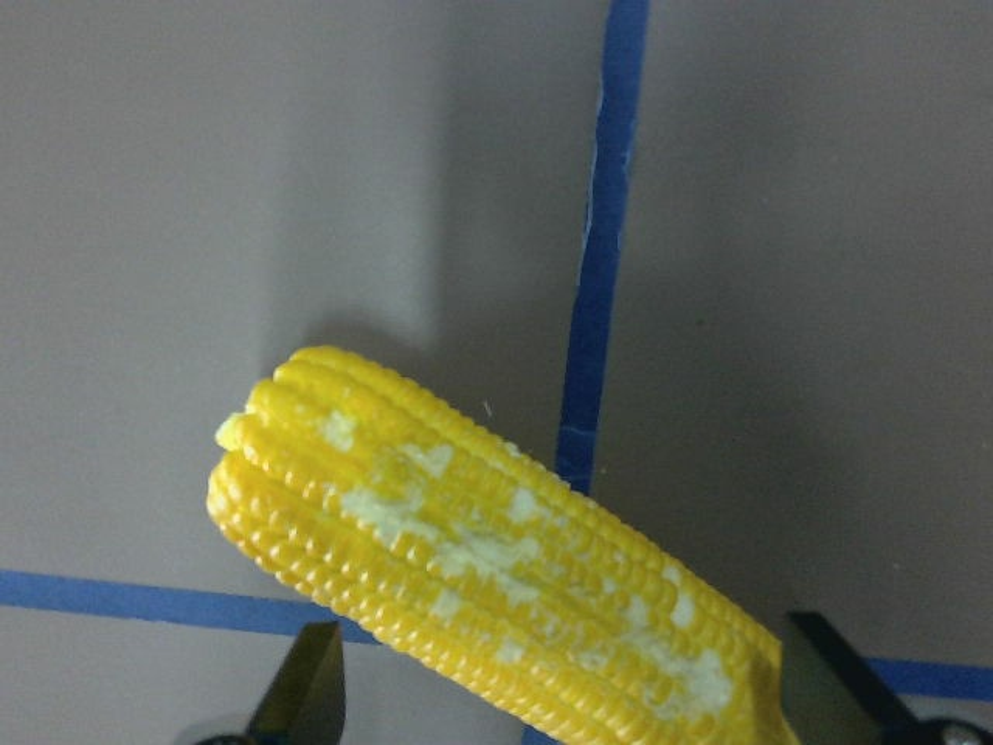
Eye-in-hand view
To point right at the corn seen at (x=497, y=576), I need to shift 0.5 inches left and 0.7 inches up.
The corn seen at (x=497, y=576) is at a depth of 5.8 inches.
